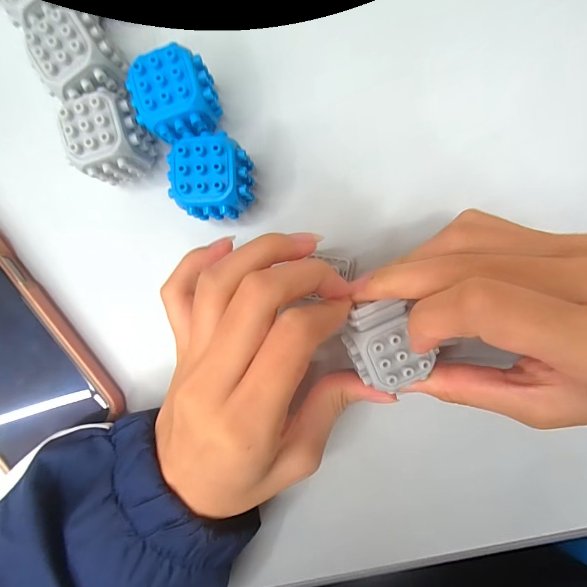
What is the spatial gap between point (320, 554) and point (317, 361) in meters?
0.112

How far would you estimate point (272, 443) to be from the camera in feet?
0.408

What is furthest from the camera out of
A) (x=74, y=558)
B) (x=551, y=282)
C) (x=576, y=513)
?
(x=576, y=513)

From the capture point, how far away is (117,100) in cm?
16.2

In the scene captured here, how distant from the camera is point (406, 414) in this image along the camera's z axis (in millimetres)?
183

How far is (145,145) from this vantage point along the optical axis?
0.571 ft

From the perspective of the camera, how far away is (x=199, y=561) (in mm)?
154

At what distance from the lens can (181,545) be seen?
5.89 inches

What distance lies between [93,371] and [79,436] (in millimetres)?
35

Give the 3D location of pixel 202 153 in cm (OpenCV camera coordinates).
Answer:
(-4.1, -6.2, 15.5)

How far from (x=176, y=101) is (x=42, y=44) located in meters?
0.068

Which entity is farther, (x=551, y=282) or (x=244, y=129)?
(x=244, y=129)

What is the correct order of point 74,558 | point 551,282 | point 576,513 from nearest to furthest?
point 551,282 < point 74,558 < point 576,513

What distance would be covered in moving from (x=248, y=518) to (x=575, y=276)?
16.5cm

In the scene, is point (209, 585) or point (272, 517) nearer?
point (209, 585)

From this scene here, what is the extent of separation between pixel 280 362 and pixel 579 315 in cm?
9.2

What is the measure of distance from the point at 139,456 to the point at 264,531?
90 mm

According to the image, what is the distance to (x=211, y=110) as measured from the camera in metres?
0.169

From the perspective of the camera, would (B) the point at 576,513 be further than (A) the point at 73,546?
Yes

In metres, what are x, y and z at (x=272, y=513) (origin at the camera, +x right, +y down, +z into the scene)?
(-0.012, 0.126, 0.197)

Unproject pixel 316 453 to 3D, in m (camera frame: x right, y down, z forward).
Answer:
(0.010, 0.073, 0.158)

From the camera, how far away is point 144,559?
15.1 cm

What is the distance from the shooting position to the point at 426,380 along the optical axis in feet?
0.518
